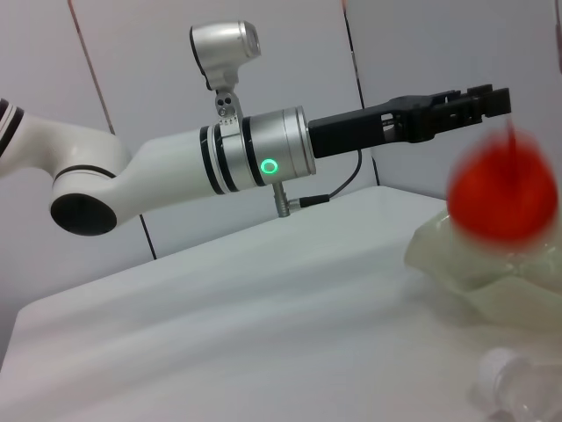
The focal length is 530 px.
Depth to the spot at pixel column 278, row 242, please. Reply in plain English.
Somewhere near 76.4 cm.

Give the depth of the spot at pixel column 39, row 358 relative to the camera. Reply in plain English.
Approximately 57.9 cm.

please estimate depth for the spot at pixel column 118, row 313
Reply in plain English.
64.6 cm from the camera.

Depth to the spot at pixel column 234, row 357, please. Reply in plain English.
Roughly 48.2 cm.

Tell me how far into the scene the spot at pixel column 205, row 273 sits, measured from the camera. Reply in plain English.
70.9 cm, roughly.

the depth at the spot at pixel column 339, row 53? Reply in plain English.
It's roughly 86.3 cm from the lens.

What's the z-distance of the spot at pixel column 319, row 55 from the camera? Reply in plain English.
I'd estimate 85.2 cm.

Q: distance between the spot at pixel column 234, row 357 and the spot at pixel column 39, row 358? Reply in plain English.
My estimate is 24.0 cm.

